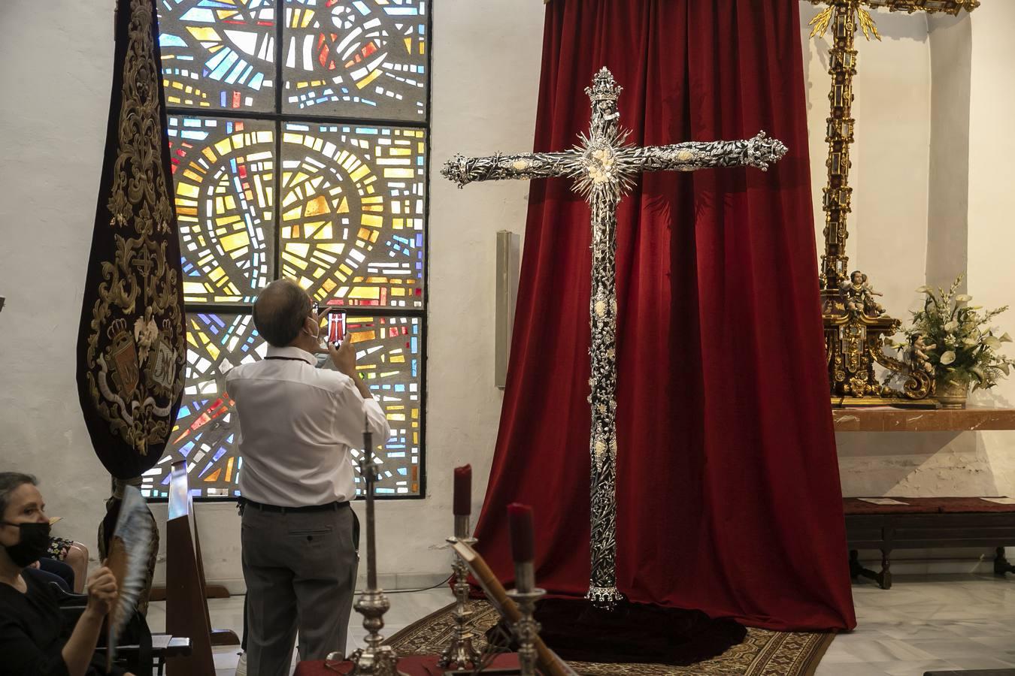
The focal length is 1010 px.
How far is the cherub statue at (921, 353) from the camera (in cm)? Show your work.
Edge pixels: (913, 333), (933, 377)
Physical span ≈ 26.0 cm
Span in the image = √((933 - 913)² + (377 - 333)²) = 48 px
Depth = focal length · physical span / span in the image = 1010 · 26.0 / 48 = 547.1 cm
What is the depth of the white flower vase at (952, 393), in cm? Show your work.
Edge pixels: (935, 394), (968, 394)
Physical span ≈ 18.0 cm
Span in the image = 968 - 935 = 33 px
Depth = focal length · physical span / span in the image = 1010 · 18.0 / 33 = 550.9 cm
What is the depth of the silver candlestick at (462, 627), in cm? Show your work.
Edge pixels: (469, 514), (459, 669)
Physical span ≈ 33.4 cm
Span in the image = √((469 - 459)² + (669 - 514)²) = 155 px
Depth = focal length · physical span / span in the image = 1010 · 33.4 / 155 = 217.6 cm
